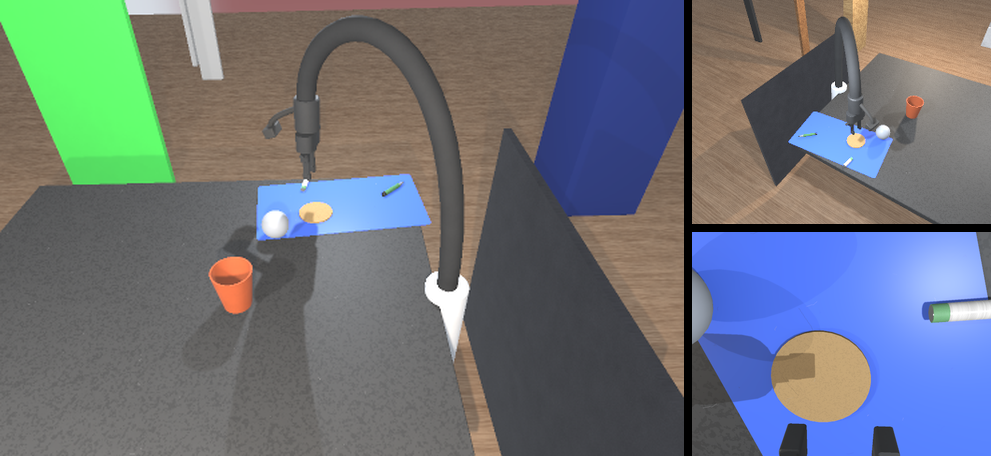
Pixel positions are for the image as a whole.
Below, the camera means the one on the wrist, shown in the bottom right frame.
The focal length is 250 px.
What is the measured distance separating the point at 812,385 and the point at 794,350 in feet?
0.12

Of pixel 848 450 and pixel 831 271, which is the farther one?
pixel 848 450

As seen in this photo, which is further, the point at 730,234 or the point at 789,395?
the point at 789,395

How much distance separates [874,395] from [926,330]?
0.07 metres

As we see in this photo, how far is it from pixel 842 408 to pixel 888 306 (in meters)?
0.10

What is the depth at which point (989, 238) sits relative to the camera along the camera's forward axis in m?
0.18

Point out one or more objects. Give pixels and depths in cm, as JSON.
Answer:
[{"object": "battery", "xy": [959, 311], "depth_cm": 18.3}, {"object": "coaster", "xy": [821, 376], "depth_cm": 21.6}]

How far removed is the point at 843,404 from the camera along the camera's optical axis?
0.22 meters

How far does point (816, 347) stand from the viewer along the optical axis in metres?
0.21

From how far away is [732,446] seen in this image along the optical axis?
0.826 feet

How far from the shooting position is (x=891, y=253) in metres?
0.18

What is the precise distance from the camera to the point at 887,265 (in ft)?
0.62

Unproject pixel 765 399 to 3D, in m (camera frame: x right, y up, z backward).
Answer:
(-0.070, -0.051, -0.231)

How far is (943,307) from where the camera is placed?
0.18 metres

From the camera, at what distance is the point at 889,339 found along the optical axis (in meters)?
0.21

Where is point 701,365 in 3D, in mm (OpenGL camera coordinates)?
(-125, -20, -224)

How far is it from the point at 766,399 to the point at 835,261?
0.14 meters

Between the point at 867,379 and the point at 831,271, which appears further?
the point at 867,379
